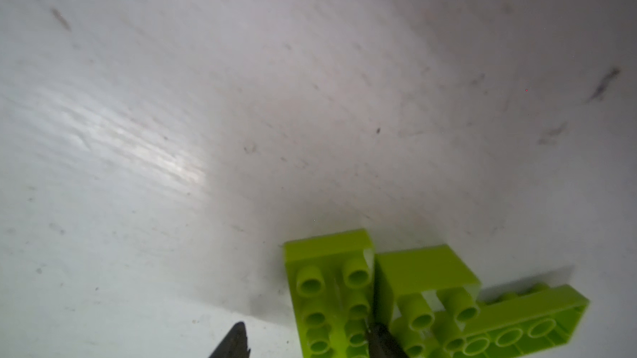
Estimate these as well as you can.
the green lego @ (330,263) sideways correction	1.0 cm right.
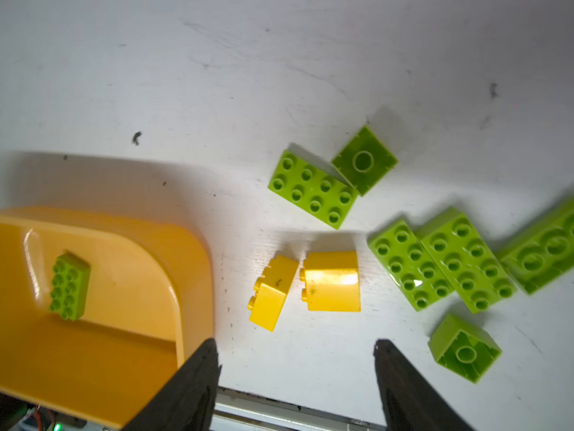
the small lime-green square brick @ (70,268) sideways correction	22.4 cm left.
